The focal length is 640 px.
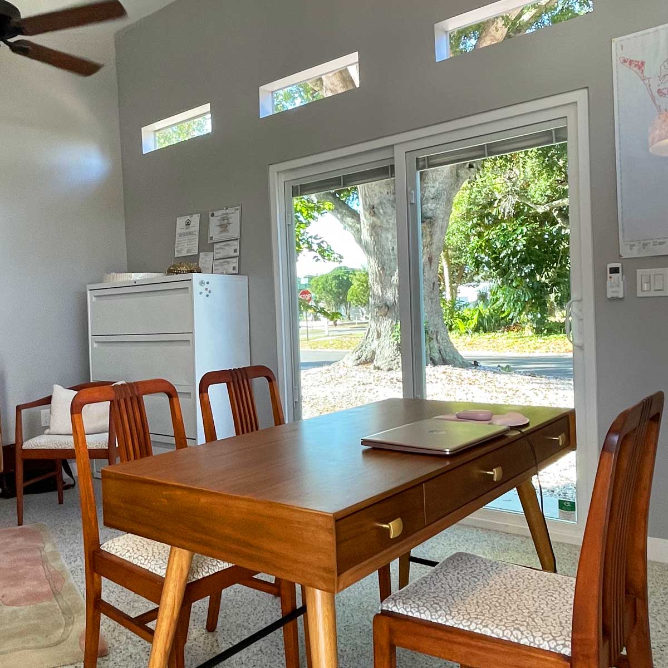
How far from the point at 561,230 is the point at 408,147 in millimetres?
935

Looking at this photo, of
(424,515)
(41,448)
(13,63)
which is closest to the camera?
(424,515)

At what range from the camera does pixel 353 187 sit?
3725 millimetres

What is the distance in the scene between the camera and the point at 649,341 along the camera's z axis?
8.89ft

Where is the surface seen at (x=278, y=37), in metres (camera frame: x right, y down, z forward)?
(-0.34, -1.81, 3.89)

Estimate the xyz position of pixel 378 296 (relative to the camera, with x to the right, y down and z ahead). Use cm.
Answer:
(26, -21, 364)

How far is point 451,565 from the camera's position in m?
1.53

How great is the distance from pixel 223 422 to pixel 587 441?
2.07 metres

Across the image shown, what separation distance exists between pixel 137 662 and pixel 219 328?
217 cm

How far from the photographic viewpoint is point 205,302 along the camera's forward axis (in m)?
3.84

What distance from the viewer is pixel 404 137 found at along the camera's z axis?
3.38 metres

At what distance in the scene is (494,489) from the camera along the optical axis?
153cm

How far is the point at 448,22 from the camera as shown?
3.23 m

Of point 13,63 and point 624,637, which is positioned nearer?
point 624,637

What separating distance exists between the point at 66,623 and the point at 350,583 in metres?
1.71

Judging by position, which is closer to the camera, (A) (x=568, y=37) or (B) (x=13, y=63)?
(A) (x=568, y=37)

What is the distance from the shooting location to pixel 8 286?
4.32 meters

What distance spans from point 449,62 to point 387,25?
0.45 m

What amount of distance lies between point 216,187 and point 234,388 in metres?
2.36

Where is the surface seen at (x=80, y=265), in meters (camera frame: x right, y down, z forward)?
(-1.88, -0.51, 4.72)

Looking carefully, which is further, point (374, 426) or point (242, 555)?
point (374, 426)

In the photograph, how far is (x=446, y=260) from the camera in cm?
337

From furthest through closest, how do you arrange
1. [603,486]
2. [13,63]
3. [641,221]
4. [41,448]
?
[13,63] → [41,448] → [641,221] → [603,486]
